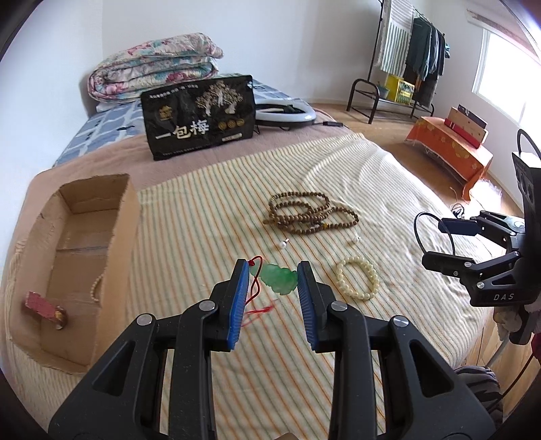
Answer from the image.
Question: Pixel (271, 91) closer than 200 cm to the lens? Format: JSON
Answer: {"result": true}

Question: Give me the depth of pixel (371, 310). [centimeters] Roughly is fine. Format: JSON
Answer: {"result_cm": 20}

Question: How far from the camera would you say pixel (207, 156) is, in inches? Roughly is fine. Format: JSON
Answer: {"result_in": 15}

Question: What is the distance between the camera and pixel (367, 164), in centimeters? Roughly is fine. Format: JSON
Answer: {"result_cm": 41}

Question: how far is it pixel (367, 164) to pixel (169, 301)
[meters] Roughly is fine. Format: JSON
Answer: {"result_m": 0.43}

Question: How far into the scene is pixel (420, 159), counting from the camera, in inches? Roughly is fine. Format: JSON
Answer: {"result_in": 50}

